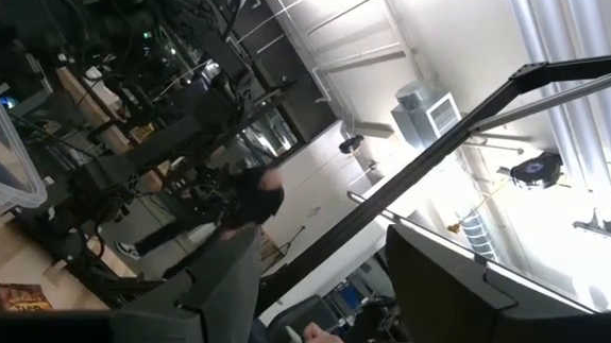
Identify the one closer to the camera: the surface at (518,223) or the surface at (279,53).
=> The nearer one is the surface at (518,223).
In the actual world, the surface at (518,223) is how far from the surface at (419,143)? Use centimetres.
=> Around 124cm, point to point.
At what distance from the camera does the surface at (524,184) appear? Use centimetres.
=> Looks like 278cm.
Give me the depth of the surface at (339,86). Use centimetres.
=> The surface at (339,86) sits about 491cm away.
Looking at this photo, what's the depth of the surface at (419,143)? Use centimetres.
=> The surface at (419,143) sits about 346cm away.
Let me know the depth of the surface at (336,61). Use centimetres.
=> The surface at (336,61) sits about 452cm away.
